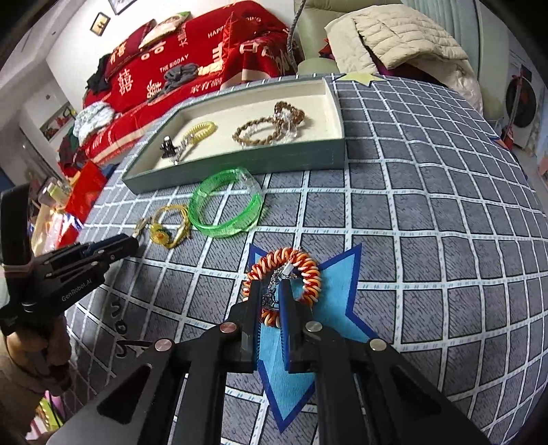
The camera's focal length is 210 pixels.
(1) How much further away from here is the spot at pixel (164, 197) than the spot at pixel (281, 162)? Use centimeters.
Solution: 4.8 centimetres, approximately.
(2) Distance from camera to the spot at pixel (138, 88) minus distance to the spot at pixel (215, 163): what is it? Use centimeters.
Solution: 111.4 centimetres, approximately.
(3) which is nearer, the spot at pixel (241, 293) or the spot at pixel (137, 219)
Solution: Going with the spot at pixel (241, 293).
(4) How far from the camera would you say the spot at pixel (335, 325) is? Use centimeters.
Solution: The spot at pixel (335, 325) sits about 12.2 centimetres away.
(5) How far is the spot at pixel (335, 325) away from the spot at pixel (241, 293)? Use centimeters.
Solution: 7.1 centimetres or so.
